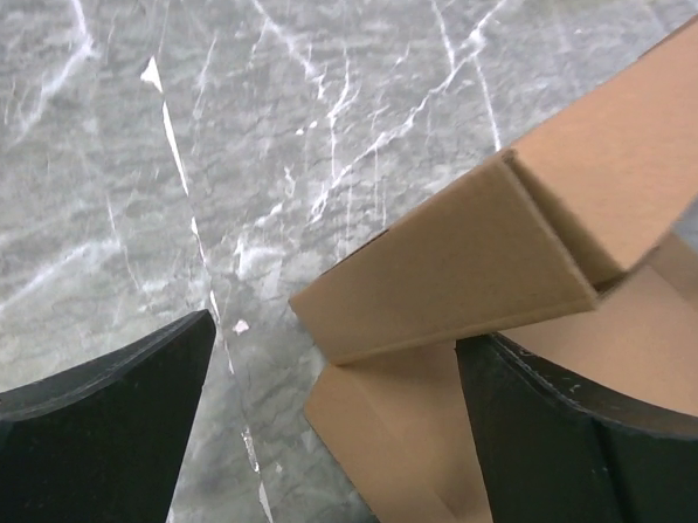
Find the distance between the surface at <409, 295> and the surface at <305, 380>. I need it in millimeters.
95 mm
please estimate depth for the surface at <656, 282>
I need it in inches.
10.2 in
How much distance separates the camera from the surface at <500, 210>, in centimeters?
8.6 cm
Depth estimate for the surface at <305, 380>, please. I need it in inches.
7.7 in
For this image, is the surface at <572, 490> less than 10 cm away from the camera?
Yes
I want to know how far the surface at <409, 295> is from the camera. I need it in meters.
0.119 m
